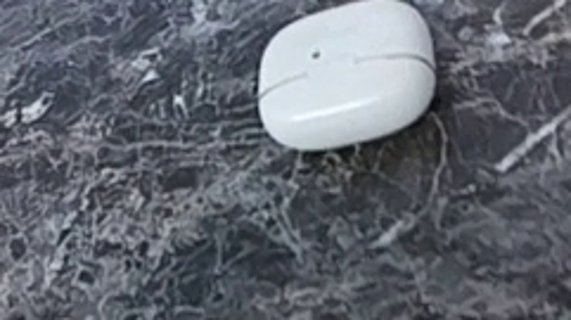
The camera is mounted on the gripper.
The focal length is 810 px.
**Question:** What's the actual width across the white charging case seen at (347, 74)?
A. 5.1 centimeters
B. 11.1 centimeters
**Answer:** A. 5.1 centimeters

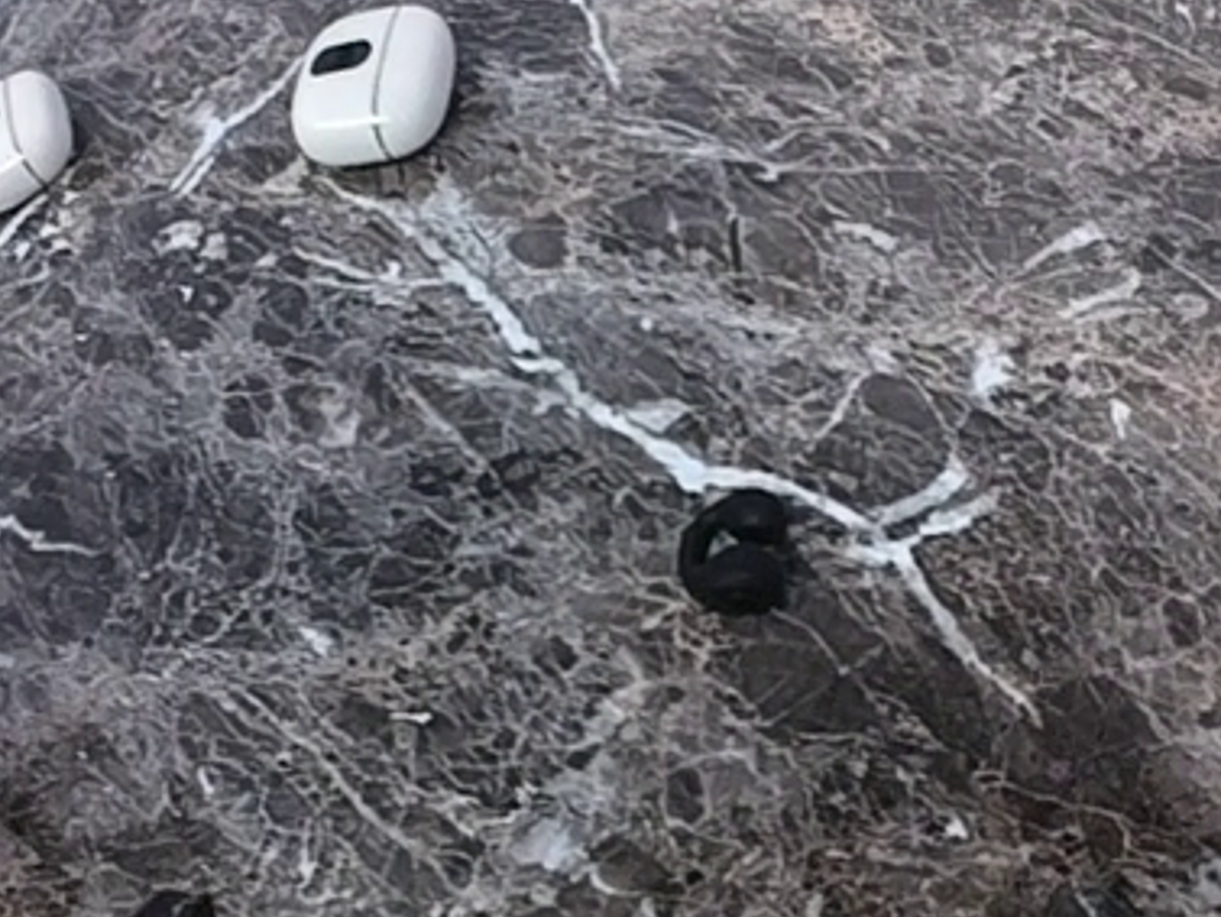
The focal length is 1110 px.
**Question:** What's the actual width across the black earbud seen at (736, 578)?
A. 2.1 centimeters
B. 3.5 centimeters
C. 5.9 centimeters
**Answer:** A. 2.1 centimeters

